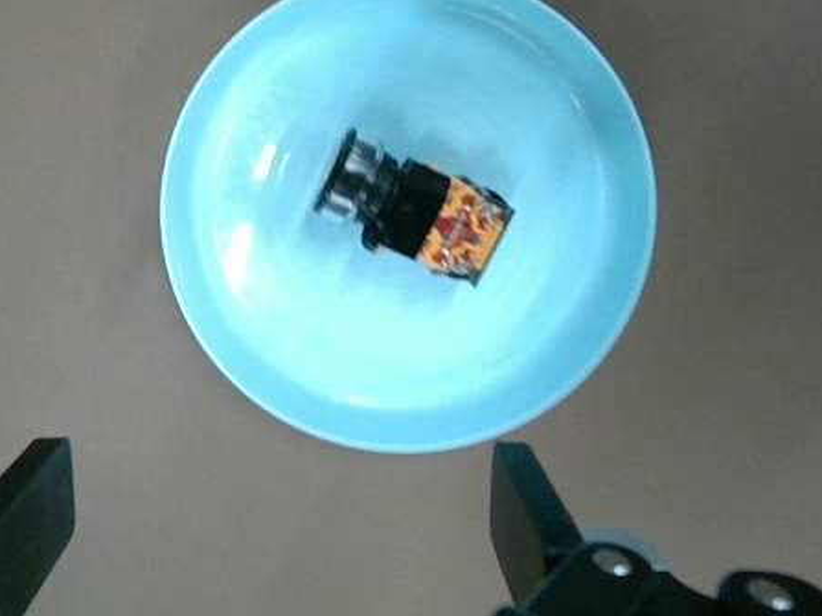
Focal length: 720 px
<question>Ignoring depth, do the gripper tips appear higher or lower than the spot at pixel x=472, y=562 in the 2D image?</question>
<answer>Higher</answer>
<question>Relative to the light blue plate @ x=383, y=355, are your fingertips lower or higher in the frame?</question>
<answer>Lower</answer>
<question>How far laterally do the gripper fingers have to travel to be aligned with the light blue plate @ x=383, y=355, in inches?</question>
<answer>Right 1.3 in</answer>
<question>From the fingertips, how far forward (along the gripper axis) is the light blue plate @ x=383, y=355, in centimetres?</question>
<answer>Approximately 12.4 cm</answer>
